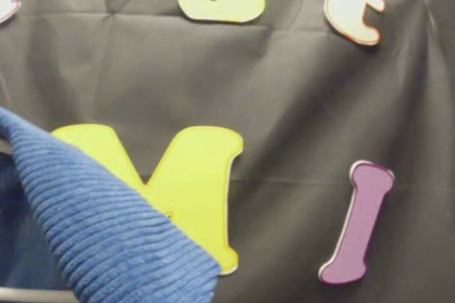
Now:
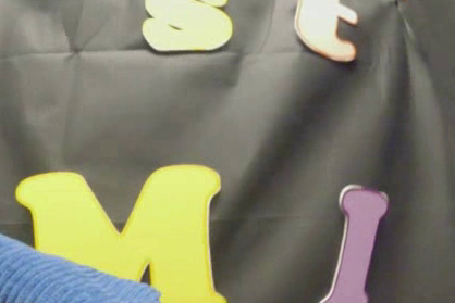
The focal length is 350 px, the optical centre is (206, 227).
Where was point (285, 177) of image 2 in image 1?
[301, 147]
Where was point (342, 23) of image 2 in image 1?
[369, 9]
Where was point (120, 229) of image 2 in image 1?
[145, 181]
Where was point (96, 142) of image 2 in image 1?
[127, 99]
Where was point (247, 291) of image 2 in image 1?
[257, 249]
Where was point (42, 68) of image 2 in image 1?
[78, 27]
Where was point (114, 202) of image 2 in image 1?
[142, 155]
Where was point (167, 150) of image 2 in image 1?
[194, 112]
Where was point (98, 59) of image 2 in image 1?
[133, 21]
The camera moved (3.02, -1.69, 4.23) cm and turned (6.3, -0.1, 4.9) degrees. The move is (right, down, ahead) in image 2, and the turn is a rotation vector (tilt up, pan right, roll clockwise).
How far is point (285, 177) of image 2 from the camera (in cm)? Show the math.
Same point in image 1: (301, 147)
Lens distortion: too large to triangulate
Estimated depth ≈ 62.5 cm
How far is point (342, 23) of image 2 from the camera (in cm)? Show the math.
Same point in image 1: (369, 9)
Lens distortion: too large to triangulate
Estimated depth ≈ 73.0 cm
